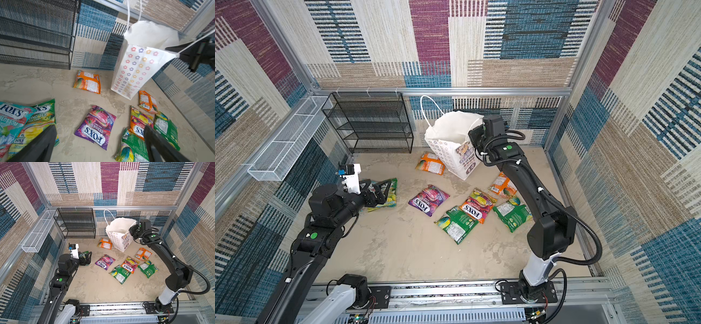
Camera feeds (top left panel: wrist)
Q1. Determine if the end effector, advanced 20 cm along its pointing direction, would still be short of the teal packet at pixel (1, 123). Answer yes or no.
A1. no

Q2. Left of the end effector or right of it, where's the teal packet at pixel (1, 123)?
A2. left

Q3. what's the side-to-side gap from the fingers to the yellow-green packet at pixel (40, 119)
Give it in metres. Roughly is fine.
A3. left by 0.21 m

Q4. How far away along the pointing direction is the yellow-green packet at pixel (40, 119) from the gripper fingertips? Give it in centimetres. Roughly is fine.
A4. 17 cm

